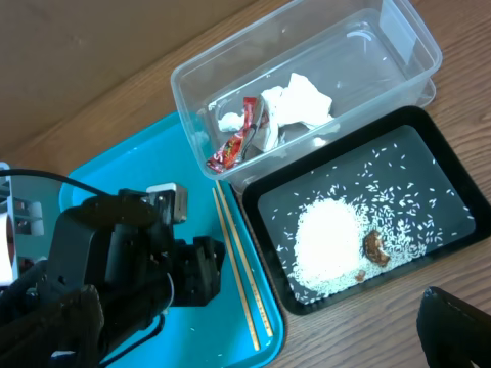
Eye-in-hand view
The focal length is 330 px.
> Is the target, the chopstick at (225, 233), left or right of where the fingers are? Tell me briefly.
The chopstick at (225, 233) lies to the gripper's left.
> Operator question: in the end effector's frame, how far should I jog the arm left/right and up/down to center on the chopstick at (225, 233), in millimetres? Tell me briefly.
You'd move 51 mm to the left and 206 mm down.
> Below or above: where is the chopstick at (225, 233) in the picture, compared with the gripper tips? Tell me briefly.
In the picture, the chopstick at (225, 233) is above the gripper tips.
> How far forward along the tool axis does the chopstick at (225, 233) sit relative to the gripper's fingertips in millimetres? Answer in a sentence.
Projected onto the approach axis, the distance from the fingertips to the chopstick at (225, 233) comes to 351 mm.
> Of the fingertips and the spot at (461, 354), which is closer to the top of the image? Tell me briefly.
The fingertips are closer to the top edge than the spot at (461, 354).
